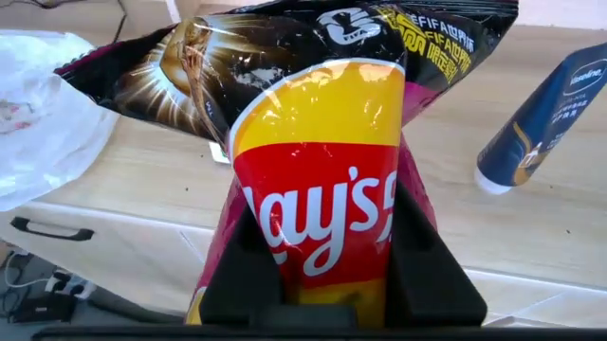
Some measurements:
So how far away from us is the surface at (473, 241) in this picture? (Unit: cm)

36.5 cm.

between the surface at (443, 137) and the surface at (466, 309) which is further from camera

The surface at (443, 137).

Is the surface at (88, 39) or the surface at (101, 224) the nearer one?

The surface at (101, 224).

